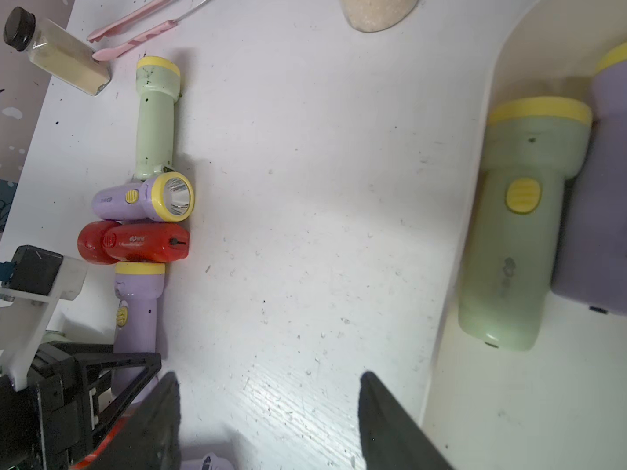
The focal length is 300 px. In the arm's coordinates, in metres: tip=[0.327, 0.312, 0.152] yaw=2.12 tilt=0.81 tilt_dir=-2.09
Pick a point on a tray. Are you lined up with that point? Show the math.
Tray: pixel (534, 414)
Where the gripper would land, going straight down: (358, 335)
Offset right in the image ≈ 0.094 m
Offset up in the image ≈ -0.033 m
Image right, in the arm's axes = (cos(yaw), sin(yaw)) = (cos(2.12), sin(2.12)) = (-0.522, 0.853)
Image up, in the arm's axes = (-sin(yaw), cos(yaw)) = (-0.853, -0.522)
Move = offset right × image right + offset up × image up = 0.094 × (-0.522, 0.853) + (-0.033) × (-0.853, -0.522) = (-0.021, 0.097) m
Target = tip + move = (0.327, 0.312) + (-0.021, 0.097) = (0.306, 0.409) m
Length of the move = √((-0.021)² + 0.097²) = 0.099 m
Lined up (within 0.02 m)? 0.099 ≥ 0.02, so no
